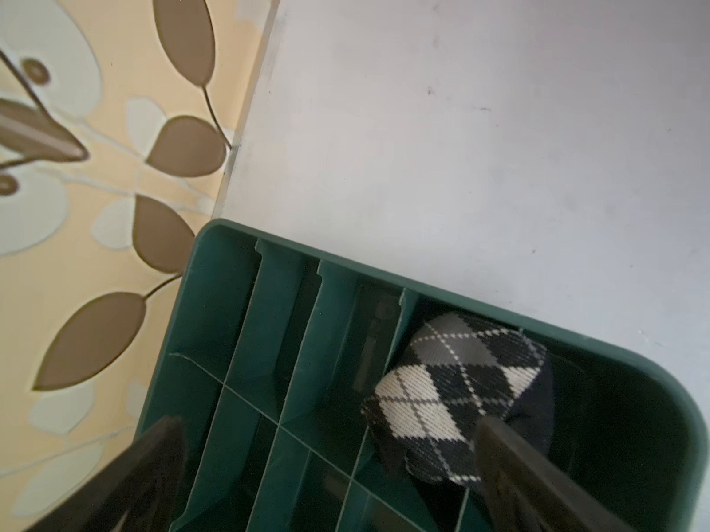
Q: Need to know if the spot at (138,232) is further from the camera than the spot at (38,97).
A: Yep
Q: The spot at (385,429) is how far from the camera (centimeters)? Round it. Number only.
A: 17
Q: Give me the range from the camera to the spot at (434,202). I need it in centimeters. Round it. Number only.
A: 26
Q: For this image, determine the depth of the spot at (578,481). I need it in centimeters. Round it. Number only.
A: 20
